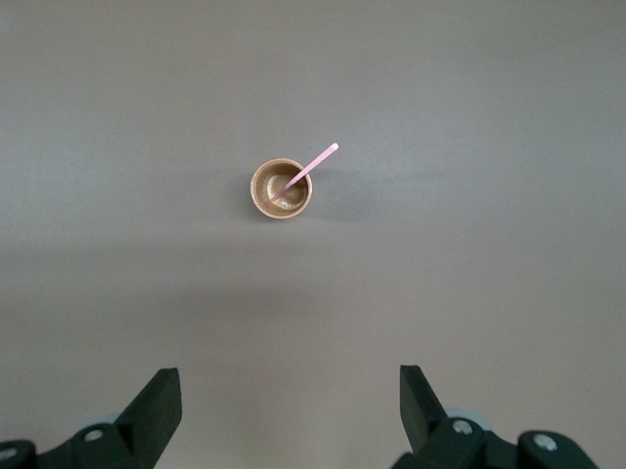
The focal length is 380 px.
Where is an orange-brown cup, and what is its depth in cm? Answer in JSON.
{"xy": [275, 173], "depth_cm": 56.2}
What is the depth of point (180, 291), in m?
0.65
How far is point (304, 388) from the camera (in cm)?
66.4
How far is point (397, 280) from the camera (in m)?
0.64
